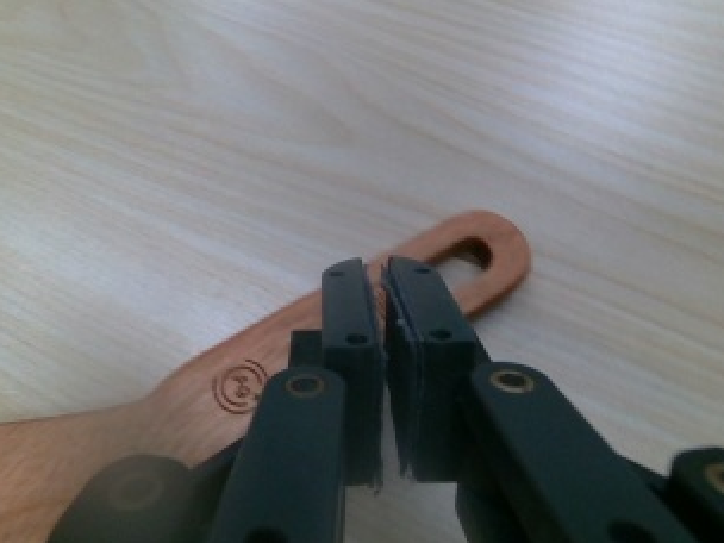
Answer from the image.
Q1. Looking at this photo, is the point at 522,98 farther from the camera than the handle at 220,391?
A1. Yep.

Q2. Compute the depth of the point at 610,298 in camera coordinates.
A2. 13.6 cm.

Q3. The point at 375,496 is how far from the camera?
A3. 10.9 cm.

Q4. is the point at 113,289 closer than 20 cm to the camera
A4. Yep.

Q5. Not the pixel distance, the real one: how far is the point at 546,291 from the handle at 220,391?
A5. 8.6 cm.

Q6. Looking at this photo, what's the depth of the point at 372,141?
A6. 15.3 cm.

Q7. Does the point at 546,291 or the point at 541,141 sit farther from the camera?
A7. The point at 541,141.

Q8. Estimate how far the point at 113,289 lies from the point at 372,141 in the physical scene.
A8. 8.3 cm.

